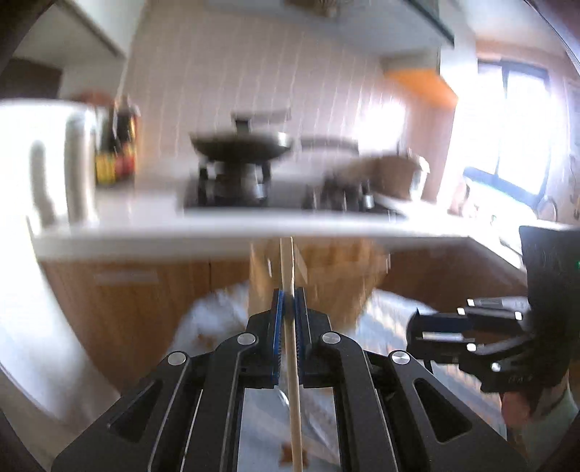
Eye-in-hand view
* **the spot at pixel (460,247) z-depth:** 32.0 in
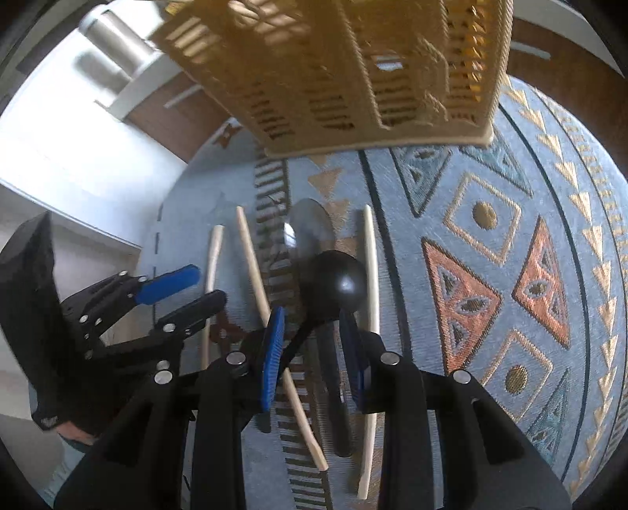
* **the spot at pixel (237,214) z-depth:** 7.2 in
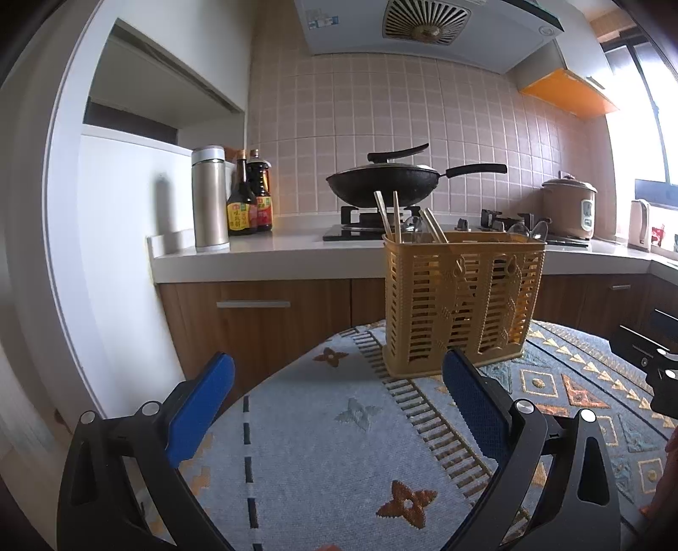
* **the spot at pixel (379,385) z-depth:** 10.0 in
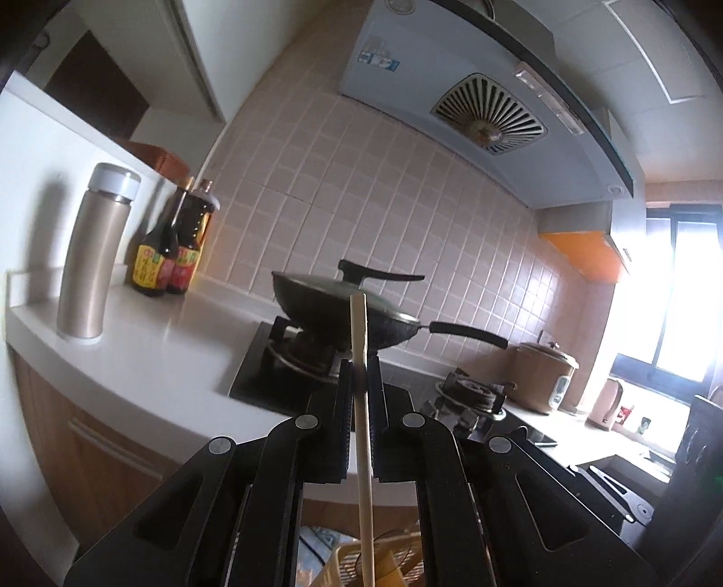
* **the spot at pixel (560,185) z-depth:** 28.6 in
